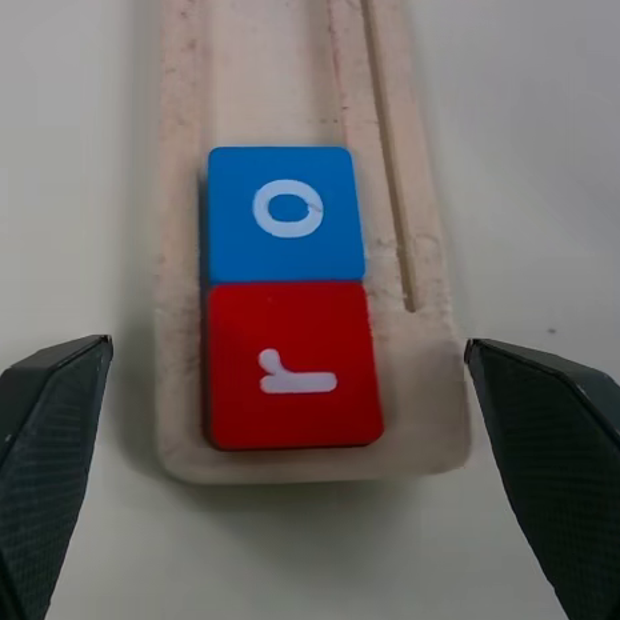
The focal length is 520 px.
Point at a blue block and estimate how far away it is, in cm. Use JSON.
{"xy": [282, 210], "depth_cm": 10.6}
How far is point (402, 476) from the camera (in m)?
0.097
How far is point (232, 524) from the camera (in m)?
0.102
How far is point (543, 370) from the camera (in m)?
0.076
